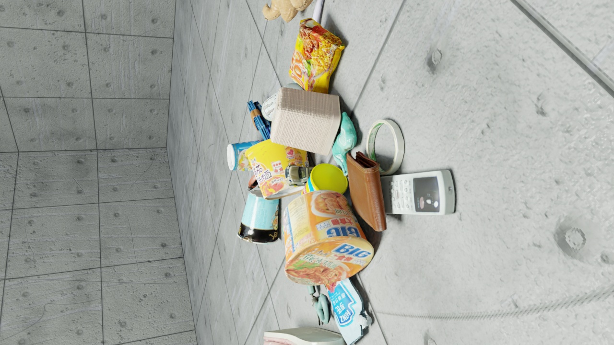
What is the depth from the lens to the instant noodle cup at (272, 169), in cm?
94.0
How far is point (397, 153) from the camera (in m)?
0.67
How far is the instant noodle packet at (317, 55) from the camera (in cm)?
83.0
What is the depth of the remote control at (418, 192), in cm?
61.4
